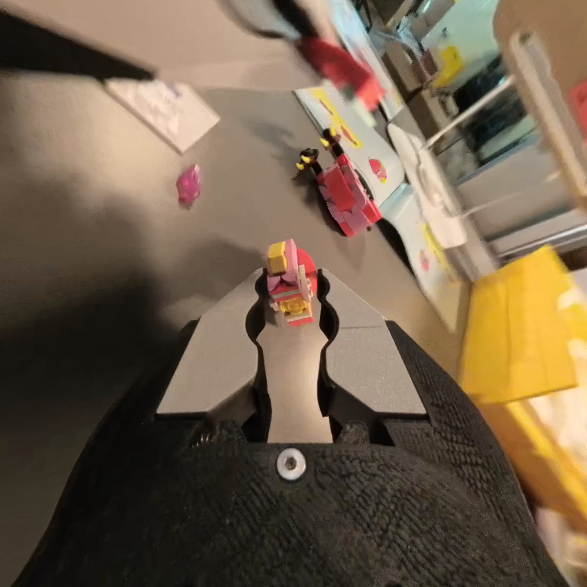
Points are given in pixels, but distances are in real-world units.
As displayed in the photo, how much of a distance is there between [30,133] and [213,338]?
0.421 ft

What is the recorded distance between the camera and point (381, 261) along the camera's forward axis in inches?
10.47

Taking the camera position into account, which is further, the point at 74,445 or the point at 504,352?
the point at 504,352

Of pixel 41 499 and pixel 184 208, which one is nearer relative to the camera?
pixel 41 499

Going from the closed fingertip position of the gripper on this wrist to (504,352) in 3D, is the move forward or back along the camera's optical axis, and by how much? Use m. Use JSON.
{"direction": "forward", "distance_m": 0.120}

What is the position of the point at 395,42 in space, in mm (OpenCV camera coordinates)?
(925, -2272, 2228)

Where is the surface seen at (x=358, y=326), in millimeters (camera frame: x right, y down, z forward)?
(24, 12, 92)

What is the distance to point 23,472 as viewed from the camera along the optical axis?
0.274 ft

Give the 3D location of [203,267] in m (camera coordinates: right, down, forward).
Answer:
(-0.052, -0.015, 0.143)

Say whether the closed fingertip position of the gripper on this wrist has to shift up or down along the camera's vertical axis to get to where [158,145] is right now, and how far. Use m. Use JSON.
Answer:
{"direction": "up", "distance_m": 0.075}

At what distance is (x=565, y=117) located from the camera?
0.971 ft

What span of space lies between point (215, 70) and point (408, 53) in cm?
365.9

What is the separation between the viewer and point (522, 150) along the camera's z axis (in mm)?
2862

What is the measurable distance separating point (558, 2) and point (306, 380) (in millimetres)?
507

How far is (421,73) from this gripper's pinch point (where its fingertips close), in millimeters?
3167

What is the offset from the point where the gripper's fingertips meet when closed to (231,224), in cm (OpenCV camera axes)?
(-4.1, -3.2, 0.9)

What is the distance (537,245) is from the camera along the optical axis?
11.365ft

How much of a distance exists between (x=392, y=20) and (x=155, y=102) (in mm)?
5856

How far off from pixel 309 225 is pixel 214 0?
0.493ft

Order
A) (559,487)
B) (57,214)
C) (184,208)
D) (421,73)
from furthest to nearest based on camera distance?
(421,73)
(559,487)
(184,208)
(57,214)

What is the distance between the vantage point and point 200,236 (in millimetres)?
147

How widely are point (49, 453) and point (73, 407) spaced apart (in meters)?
0.015

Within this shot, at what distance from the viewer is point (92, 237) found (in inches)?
4.49

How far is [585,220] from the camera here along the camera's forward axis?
9.537ft

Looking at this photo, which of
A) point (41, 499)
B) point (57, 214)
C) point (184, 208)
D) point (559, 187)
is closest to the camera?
point (41, 499)

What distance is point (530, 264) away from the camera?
1.190 ft

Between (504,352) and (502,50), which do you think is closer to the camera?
(504,352)
